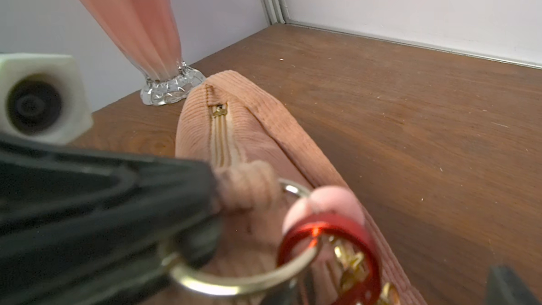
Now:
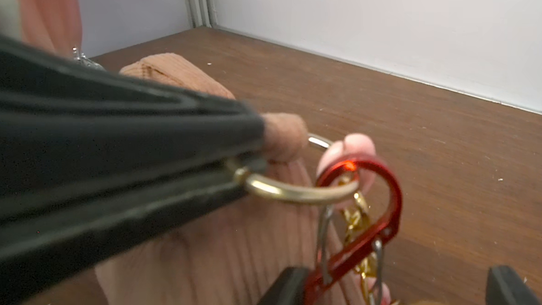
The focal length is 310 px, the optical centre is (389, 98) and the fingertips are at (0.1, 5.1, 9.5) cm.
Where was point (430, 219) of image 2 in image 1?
[486, 214]
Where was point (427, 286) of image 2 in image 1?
[479, 288]
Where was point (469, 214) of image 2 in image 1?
[531, 210]
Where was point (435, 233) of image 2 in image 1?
[491, 230]
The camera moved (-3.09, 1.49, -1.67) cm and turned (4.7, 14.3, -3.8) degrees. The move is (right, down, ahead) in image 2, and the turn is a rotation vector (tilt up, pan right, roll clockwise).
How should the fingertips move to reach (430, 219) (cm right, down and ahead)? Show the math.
In image 1: (486, 214)
Lens distortion: small
Corrected for the turn = (486, 214) rotated by (-4.7, -14.3, 3.8) degrees = (399, 242)
Parallax in x = 399 - 430 = -31 px
Pixels from centre = 399 - 389 = 10 px
Depth = (focal length × move right - pixels from centre × move ahead) / parallax = (310 × (-3.09) - 10 × (-1.67)) / (-31) = (-957.9 - (-16.7)) / (-31) = -941.2 / (-31) = 30.4 cm
Right of the camera ≈ 4.0 cm
Down from the camera ≈ 11.1 cm
Offset = (right, down, depth) - fingertips = (4.0, 11.1, 30.4) - (0.1, 5.1, 9.5) = (3.9, 6.0, 20.9) cm
If I closed now, would that point be between the fingertips? no
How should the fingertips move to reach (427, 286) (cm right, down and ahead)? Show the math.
In image 1: (479, 288)
Lens distortion: small
Corrected for the turn = (479, 288) rotated by (-4.7, -14.3, 3.8) degrees = (388, 320)
Parallax in x = 388 - 427 = -39 px
Pixels from centre = 388 - 389 = -1 px
Depth = (focal length × move right - pixels from centre × move ahead) / parallax = (310 × (-3.09) - (-1) × (-1.67)) / (-39) = (-957.9 - 1.67) / (-39) = -959.57 / (-39) = 24.6 cm
Right of the camera ≈ 2.9 cm
Down from the camera ≈ 14.0 cm
Offset = (right, down, depth) - fingertips = (2.9, 14.0, 24.6) - (0.1, 5.1, 9.5) = (2.8, 8.9, 15.1) cm
If I closed now, would that point be between the fingertips? no
